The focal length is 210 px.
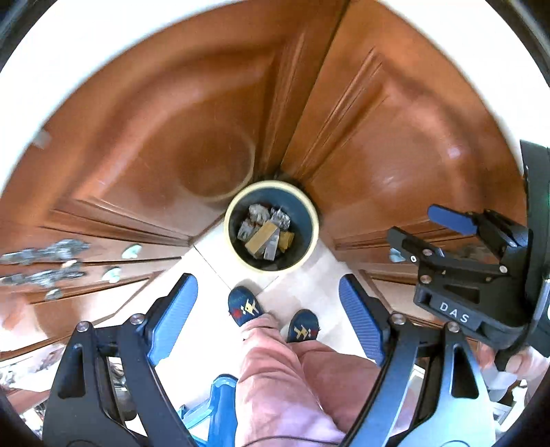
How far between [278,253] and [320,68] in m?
0.600

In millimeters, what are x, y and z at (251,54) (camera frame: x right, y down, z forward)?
(-15, -130, 131)

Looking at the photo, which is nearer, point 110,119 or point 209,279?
point 110,119

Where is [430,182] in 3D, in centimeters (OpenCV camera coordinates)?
(20.1, -4.6, 20.8)

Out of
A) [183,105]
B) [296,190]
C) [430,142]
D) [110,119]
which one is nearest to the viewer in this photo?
[110,119]

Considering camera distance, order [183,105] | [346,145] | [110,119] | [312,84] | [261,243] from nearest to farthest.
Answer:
[110,119], [183,105], [312,84], [346,145], [261,243]

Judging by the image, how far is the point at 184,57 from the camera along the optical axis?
0.093 metres

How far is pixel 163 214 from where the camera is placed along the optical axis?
311mm

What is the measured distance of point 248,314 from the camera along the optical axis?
61.1 cm

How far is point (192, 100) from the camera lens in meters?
0.142

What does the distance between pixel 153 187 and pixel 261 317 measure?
1.713 feet

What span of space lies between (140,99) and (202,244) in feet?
2.182

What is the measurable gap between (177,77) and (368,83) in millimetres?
202

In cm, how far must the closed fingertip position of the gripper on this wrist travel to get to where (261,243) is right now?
54.8

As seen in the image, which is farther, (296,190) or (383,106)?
(296,190)

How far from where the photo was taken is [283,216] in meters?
0.699

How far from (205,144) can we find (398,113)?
0.738ft

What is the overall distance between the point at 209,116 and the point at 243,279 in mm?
621

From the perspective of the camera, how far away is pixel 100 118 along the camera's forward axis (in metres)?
0.083

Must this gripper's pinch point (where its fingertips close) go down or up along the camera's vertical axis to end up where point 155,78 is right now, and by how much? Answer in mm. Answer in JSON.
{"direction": "up", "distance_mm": 119}

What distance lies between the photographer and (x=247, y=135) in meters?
0.289

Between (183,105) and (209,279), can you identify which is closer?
(183,105)

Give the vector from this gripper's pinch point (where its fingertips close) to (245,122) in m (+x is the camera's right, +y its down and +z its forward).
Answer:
(-0.031, -0.156, 0.115)

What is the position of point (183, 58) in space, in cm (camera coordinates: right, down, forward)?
(-5.2, -9.7, 9.3)

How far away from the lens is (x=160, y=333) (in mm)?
67

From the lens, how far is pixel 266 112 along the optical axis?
0.856ft

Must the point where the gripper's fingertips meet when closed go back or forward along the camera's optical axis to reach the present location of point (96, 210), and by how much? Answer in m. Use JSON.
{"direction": "forward", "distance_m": 0.024}
